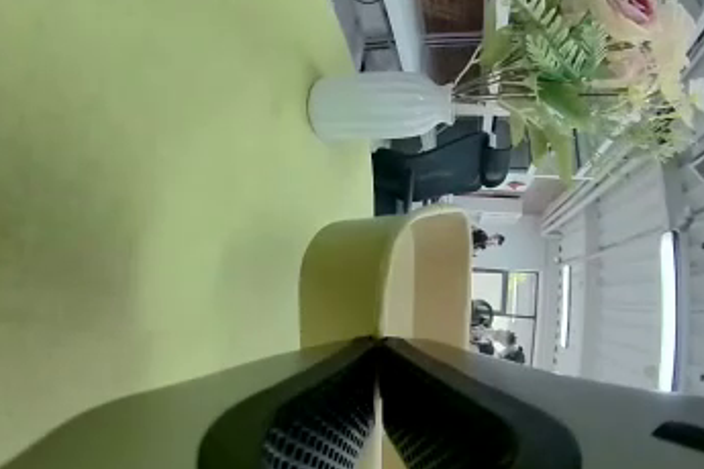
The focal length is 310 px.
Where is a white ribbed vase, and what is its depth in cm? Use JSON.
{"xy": [364, 102], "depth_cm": 26.8}
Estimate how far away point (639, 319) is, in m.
2.664
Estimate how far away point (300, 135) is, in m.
0.280
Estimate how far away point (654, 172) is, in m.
2.655
